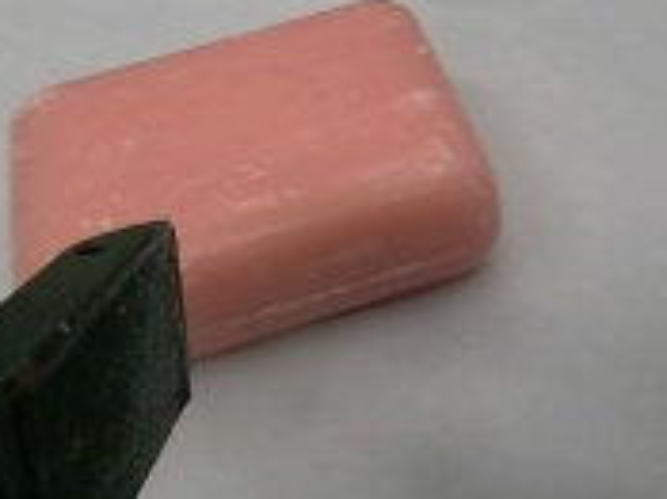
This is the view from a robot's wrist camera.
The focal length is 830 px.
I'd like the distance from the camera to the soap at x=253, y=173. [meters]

0.134 m

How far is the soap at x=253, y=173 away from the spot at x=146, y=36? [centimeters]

8.6 cm

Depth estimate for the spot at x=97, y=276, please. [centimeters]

8.4 cm

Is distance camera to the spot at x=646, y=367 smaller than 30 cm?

yes

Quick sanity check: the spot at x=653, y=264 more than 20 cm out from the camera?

no

